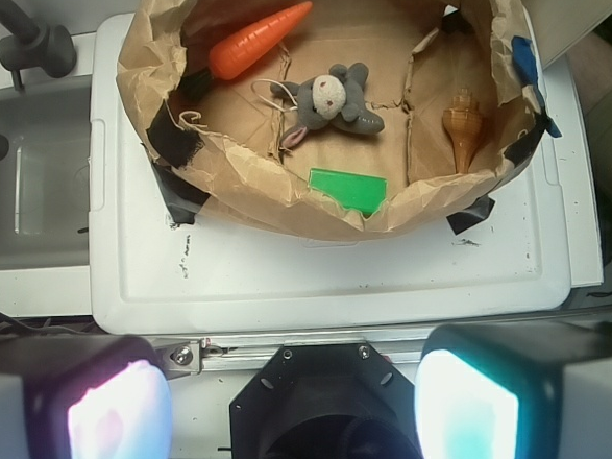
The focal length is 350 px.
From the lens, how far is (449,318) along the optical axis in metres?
0.286

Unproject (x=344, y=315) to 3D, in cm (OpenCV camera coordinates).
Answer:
(3.2, 7.0, 28.3)

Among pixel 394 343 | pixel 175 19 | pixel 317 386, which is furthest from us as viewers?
pixel 394 343

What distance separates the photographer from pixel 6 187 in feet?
1.112

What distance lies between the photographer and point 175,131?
0.541 feet

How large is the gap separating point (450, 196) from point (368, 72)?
180 mm

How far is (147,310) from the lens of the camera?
10.88 inches

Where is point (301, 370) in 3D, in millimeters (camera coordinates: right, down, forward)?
(-3, 109, 264)

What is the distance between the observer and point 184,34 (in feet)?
0.930

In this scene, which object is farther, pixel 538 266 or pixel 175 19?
pixel 538 266

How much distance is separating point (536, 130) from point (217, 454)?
31.9 cm

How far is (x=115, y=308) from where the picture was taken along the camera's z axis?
10.82 inches

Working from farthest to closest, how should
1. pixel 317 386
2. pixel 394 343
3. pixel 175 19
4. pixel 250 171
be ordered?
pixel 394 343, pixel 317 386, pixel 175 19, pixel 250 171

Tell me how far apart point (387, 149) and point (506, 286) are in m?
0.151

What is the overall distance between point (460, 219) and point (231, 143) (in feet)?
0.671

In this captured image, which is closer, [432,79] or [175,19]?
[175,19]

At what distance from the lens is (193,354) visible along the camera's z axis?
27.3 cm

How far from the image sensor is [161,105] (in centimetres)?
17.2

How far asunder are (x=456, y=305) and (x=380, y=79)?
0.202m

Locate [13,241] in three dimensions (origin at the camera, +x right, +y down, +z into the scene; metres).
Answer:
(-0.310, 0.012, 0.329)

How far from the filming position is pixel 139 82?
18.1cm

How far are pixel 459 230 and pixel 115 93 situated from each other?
32.6cm
